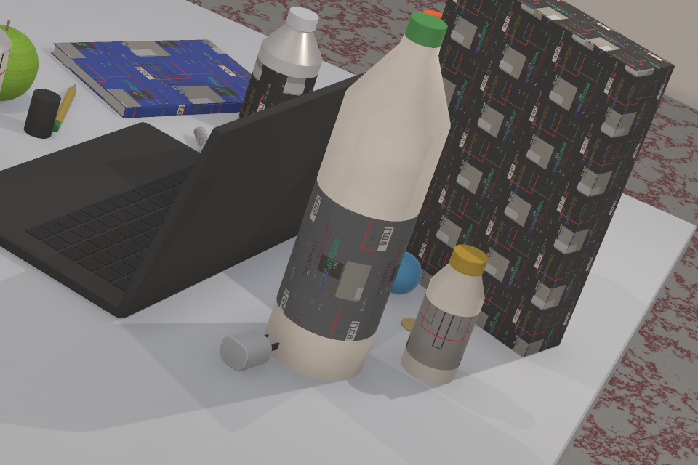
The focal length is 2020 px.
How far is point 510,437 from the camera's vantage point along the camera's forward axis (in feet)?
5.509

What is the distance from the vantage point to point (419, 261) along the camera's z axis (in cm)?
186.9

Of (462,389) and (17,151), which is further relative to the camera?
(17,151)

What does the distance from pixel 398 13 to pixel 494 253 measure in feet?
11.112

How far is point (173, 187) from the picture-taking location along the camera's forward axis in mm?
1866

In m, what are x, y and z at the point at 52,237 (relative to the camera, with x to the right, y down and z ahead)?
(-0.251, 0.005, 1.711)

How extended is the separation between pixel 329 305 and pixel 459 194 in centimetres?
24.3

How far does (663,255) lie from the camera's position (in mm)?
2104

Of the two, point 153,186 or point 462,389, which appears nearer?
point 462,389

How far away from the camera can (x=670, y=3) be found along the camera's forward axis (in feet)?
16.907

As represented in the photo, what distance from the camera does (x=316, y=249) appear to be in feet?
5.331

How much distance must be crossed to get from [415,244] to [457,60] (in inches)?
7.10

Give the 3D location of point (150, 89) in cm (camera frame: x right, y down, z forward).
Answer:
(-20.1, -14.6, 204.6)

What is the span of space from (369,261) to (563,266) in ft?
0.757

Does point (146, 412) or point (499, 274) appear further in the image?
point (499, 274)

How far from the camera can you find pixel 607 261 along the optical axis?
6.715 ft

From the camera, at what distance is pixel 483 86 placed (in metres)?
1.791
